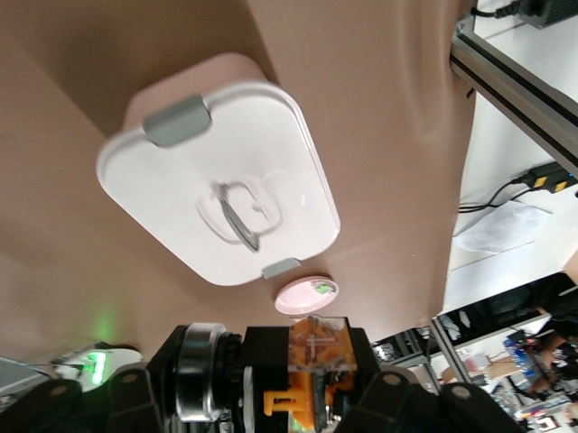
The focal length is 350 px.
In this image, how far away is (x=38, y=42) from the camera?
1.304 ft

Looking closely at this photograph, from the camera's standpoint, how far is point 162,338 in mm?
1000

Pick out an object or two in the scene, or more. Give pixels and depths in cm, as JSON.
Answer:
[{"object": "orange switch", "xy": [311, 372], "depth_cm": 11.2}]

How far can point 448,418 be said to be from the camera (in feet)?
0.327

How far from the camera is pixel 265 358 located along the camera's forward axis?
11.7cm

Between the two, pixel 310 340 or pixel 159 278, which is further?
pixel 159 278

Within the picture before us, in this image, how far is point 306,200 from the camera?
1.585ft

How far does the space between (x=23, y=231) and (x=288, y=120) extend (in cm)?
51.7

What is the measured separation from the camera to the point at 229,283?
0.588 m

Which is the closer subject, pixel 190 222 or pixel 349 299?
pixel 190 222

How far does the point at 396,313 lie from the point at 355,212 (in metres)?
0.699

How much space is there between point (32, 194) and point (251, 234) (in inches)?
14.04

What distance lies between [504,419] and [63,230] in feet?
2.272

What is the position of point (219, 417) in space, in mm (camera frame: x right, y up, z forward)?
(-25, -69, 123)

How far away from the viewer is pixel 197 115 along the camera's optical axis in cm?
34.3

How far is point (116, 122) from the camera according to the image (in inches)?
19.29

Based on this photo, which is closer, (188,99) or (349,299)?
(188,99)

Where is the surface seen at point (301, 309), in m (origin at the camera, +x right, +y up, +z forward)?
(0.028, -0.269, 1.052)
